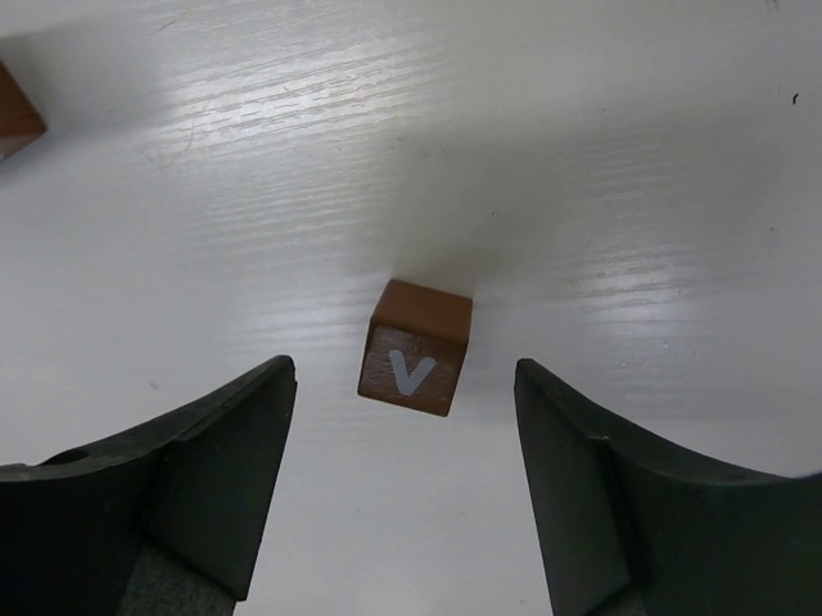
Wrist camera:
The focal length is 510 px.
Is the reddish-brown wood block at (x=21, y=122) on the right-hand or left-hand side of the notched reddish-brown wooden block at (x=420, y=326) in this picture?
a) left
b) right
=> a) left
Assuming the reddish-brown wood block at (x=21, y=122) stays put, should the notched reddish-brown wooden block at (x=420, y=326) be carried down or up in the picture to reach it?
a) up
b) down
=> a) up
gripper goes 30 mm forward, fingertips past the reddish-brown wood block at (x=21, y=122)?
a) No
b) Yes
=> a) No
